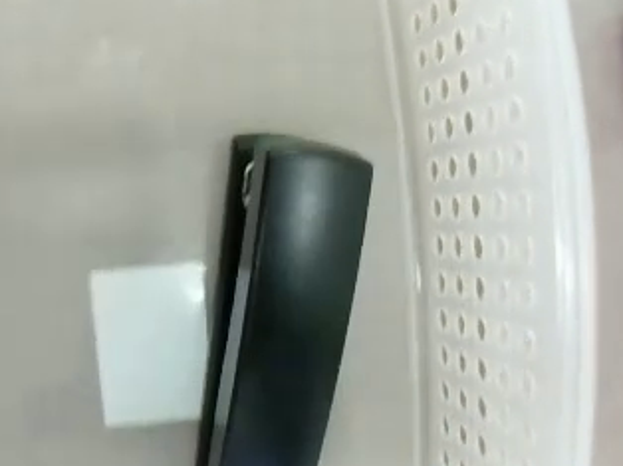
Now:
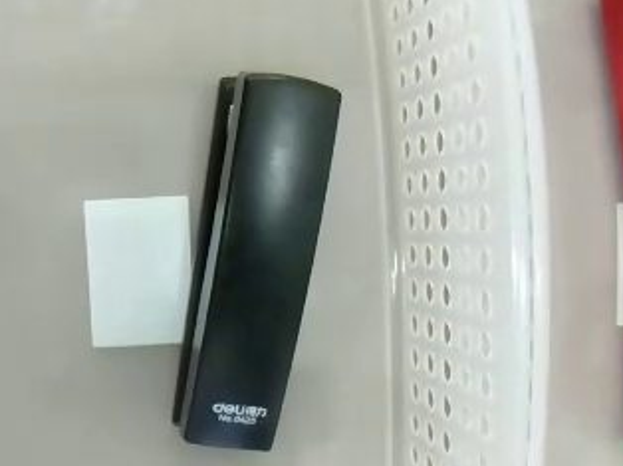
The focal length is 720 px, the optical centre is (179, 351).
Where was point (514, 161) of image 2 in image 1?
[562, 240]
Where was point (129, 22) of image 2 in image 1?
[132, 73]
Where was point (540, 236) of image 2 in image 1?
[586, 319]
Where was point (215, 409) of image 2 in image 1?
out of view
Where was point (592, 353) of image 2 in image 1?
[622, 403]
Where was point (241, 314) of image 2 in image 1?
[266, 405]
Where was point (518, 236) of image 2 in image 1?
[564, 321]
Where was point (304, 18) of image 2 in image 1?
[323, 63]
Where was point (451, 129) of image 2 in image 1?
[488, 194]
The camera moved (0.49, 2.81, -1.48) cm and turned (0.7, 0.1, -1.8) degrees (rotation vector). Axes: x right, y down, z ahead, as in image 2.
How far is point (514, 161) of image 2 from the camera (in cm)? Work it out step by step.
Match in image 1: (562, 240)
Lens distortion: too large to triangulate
Depth ≈ 17.2 cm
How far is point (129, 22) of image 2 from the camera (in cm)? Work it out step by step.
Match in image 1: (132, 73)
Lens distortion: too large to triangulate
Depth ≈ 22.8 cm
